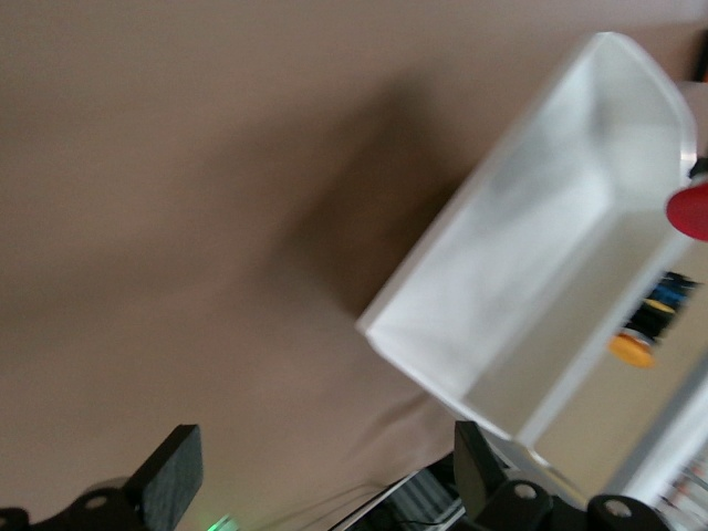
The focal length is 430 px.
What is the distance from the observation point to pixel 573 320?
375mm

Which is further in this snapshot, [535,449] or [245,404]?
[245,404]

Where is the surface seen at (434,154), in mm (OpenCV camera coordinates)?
(81, -122, 451)

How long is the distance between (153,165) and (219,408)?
258 millimetres

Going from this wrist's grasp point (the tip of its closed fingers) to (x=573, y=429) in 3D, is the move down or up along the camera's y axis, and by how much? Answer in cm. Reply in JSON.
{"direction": "down", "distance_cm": 6.6}

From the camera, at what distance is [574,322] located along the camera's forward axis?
0.374 metres

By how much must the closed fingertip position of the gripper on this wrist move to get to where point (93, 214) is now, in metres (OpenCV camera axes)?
(-0.169, -0.101, 0.125)

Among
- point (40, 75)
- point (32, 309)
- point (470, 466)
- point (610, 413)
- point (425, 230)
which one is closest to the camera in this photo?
point (470, 466)

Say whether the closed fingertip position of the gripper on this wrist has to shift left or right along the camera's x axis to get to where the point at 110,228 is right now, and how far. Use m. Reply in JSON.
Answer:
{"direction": "left", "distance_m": 0.164}

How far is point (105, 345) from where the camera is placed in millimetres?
337

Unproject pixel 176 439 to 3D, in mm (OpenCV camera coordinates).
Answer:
(-58, 54, 136)

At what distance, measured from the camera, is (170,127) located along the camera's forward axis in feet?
0.962

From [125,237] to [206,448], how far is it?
0.258 metres

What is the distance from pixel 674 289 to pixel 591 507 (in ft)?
1.034

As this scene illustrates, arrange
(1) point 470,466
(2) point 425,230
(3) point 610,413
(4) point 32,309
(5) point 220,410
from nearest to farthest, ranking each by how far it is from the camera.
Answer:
(1) point 470,466 < (4) point 32,309 < (3) point 610,413 < (5) point 220,410 < (2) point 425,230

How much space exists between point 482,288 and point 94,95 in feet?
1.067

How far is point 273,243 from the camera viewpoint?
1.267 feet

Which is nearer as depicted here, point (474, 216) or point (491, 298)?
point (474, 216)

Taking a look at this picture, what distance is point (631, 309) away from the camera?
13.41 inches

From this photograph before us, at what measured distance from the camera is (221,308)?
0.385m

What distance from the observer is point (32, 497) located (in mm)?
360

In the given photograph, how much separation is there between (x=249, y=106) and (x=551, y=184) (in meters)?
0.254

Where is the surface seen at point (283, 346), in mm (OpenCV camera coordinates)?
(-78, 81, 452)

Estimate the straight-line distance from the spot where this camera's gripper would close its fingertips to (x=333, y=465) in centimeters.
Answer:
50.7

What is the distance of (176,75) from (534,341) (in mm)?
358

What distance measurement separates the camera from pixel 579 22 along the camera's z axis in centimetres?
49.0

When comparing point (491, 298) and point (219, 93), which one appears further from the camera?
point (491, 298)
